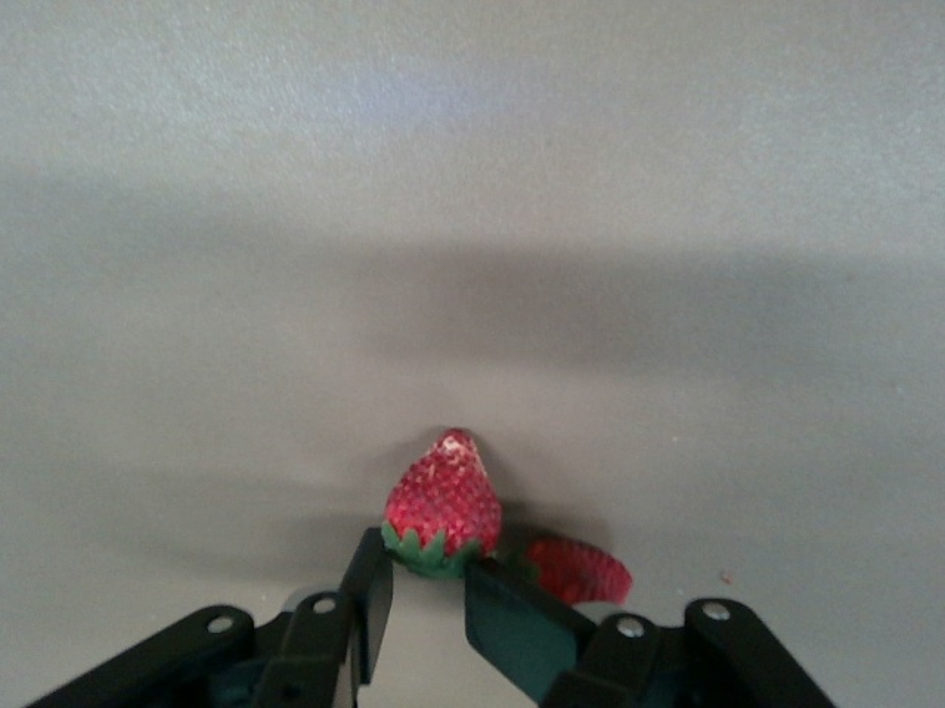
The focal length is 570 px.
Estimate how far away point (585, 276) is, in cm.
14.7
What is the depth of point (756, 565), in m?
0.171
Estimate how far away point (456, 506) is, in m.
0.143
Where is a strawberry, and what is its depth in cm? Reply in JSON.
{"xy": [440, 524], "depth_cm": 14.1}
